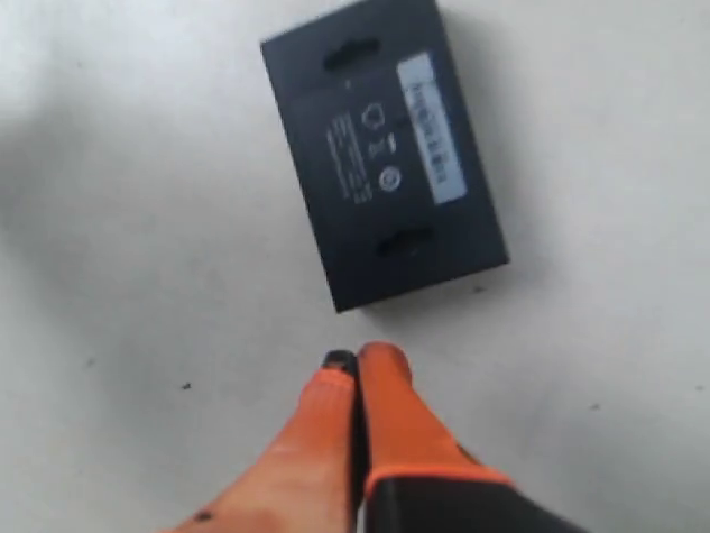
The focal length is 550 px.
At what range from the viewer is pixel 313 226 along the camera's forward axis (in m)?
0.167

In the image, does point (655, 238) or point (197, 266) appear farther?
point (197, 266)

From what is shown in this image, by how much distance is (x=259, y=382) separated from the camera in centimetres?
20.2

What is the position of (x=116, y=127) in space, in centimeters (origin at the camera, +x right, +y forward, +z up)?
(-8.9, 20.5, 5.2)

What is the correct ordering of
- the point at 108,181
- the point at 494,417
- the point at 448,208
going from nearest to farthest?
the point at 448,208, the point at 494,417, the point at 108,181

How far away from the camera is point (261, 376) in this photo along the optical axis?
0.201 meters

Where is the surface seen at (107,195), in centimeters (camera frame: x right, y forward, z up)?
(-9.3, 20.8, 2.7)

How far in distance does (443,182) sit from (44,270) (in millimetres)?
158

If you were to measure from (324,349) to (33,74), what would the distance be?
15.3 centimetres

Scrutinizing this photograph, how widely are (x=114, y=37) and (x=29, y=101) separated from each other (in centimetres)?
4.3

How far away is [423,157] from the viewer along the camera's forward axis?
0.159m

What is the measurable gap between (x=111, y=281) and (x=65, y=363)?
0.124 feet

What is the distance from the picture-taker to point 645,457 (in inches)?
7.00

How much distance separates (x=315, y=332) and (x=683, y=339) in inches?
4.61

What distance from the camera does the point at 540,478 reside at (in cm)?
18.5

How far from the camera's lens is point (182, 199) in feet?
0.662

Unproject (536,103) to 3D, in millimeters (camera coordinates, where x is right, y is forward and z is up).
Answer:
(58, 175, 52)

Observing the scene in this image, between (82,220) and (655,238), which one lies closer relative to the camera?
(655,238)

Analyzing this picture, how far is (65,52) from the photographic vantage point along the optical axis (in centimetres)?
20.6

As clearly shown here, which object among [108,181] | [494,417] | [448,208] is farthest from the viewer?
[108,181]

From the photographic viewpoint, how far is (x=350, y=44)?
0.160 meters

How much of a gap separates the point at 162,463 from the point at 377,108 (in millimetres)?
152

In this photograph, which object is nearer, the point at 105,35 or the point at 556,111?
the point at 556,111
